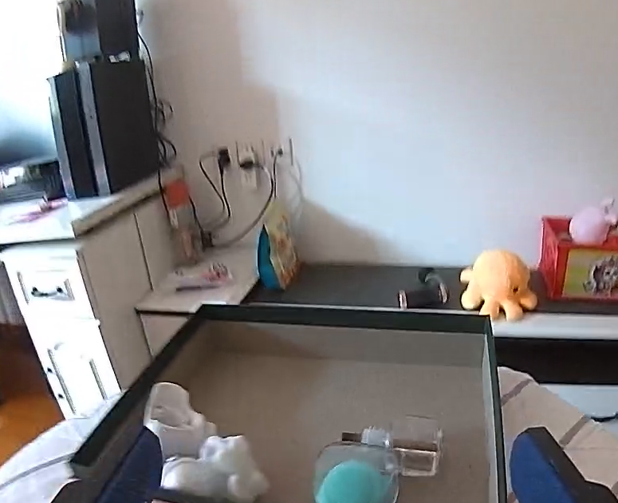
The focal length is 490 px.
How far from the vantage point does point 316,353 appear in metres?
0.467

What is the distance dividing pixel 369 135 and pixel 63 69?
0.878m

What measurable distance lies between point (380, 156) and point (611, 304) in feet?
2.490

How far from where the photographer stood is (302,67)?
1.349 m

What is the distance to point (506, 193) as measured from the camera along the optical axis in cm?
132.6

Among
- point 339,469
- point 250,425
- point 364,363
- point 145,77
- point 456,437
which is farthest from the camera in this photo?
point 145,77

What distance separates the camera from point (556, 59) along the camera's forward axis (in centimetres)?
116.5

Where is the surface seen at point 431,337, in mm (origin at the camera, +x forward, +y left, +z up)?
(434, -112, -77)

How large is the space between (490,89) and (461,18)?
0.705ft

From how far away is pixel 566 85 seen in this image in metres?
1.180

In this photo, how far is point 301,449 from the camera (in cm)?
35.5

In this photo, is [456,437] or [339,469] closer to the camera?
[339,469]

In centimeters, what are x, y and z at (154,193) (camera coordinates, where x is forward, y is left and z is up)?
(139.8, 45.5, 17.6)

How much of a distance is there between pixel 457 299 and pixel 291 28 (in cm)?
88.4

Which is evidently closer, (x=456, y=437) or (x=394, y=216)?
(x=456, y=437)

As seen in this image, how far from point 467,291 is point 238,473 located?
100.0 cm

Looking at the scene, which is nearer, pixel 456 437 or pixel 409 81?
pixel 456 437

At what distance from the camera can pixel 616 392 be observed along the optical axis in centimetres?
100.8

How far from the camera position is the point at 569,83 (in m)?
1.175

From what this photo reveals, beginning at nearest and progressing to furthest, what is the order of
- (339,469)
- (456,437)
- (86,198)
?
(339,469) → (456,437) → (86,198)

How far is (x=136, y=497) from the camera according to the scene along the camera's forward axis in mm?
89

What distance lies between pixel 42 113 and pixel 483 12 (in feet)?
4.541

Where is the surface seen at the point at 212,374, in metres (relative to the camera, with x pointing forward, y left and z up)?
(0.458, 0.094, -0.117)
